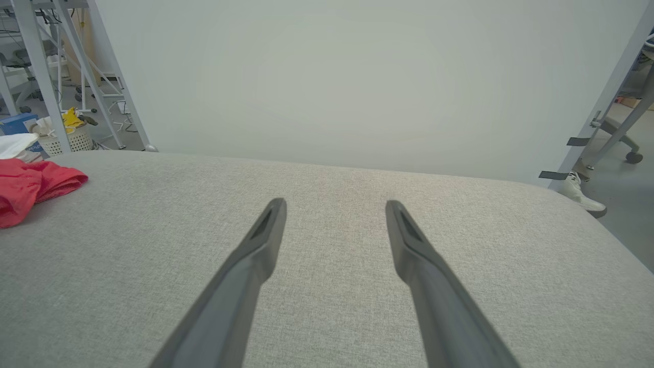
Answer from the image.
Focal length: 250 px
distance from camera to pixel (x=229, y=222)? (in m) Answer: That's 0.322 metres.
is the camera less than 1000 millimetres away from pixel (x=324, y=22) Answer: Yes
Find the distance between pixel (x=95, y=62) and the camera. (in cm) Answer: Estimated at 241.6 centimetres.
